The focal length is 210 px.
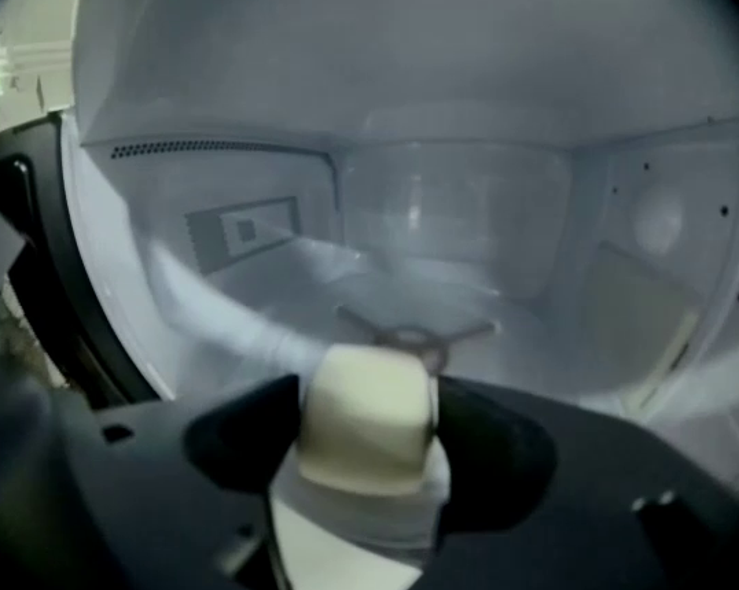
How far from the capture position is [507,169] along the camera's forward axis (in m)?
0.183

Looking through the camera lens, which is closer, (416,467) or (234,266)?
(416,467)

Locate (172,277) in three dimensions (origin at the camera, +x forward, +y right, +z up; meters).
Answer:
(0.115, -0.144, 0.010)

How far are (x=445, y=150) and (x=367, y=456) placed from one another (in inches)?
11.08

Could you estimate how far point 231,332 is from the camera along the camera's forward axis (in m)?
0.161

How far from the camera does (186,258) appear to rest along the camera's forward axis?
125 millimetres

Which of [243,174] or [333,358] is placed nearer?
[333,358]

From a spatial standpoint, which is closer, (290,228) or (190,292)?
(190,292)

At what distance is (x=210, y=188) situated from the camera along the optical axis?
129 millimetres

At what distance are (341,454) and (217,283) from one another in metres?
0.164

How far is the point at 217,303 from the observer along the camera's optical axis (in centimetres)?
15.5

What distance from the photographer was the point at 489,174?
0.195 meters

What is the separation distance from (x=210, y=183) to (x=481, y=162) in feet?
0.895

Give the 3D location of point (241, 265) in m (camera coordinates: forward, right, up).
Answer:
(0.176, -0.123, 0.027)

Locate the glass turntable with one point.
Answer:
[521, 345]

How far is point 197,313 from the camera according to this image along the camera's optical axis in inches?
5.40

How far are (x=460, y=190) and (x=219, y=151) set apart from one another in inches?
9.93

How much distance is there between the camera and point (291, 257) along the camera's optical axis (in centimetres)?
23.1
